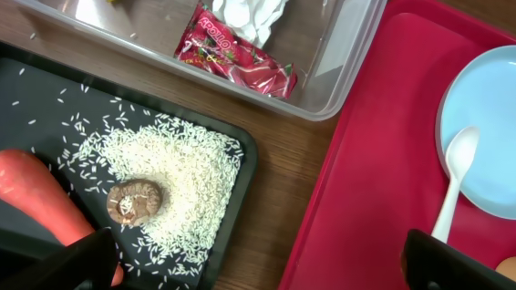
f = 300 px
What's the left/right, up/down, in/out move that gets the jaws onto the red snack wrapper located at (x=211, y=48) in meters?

left: 0.043 m, up: 0.030 m and forward: 0.194 m

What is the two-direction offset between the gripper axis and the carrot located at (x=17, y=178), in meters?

left: 0.204 m and down: 0.065 m

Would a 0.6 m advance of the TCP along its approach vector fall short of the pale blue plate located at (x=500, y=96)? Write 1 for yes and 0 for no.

0

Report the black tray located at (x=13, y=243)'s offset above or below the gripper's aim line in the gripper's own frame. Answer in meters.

down: 0.129 m

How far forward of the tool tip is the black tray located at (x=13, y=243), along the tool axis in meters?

0.125 m

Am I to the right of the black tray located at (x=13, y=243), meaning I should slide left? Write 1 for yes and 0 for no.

1

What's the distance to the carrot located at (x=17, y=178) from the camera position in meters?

0.245 m

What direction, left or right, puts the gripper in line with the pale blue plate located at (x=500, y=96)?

right

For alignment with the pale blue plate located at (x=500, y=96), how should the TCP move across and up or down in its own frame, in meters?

right: 0.268 m and down: 0.029 m

